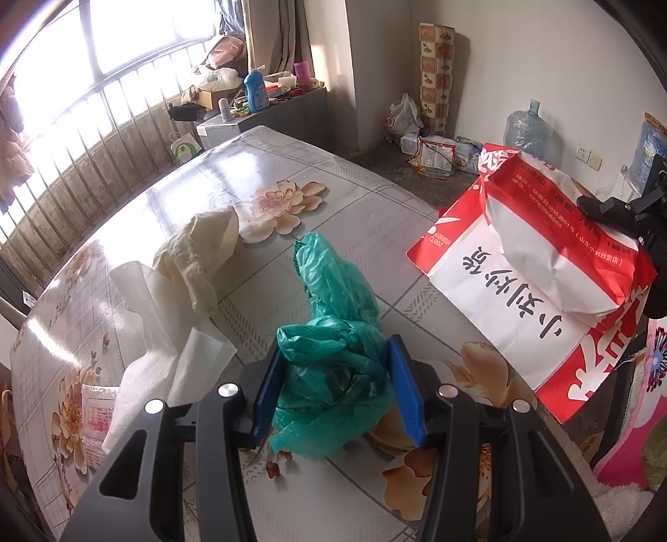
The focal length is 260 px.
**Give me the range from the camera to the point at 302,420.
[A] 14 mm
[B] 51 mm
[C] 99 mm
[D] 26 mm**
C

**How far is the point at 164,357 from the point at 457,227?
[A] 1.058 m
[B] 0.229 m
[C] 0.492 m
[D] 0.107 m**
B

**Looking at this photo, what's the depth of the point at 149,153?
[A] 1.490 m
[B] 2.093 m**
A

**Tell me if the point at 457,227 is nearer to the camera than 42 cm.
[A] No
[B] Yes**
B

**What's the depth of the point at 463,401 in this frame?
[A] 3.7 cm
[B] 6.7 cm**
B

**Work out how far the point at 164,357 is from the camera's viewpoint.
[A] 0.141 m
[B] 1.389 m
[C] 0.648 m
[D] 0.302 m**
A

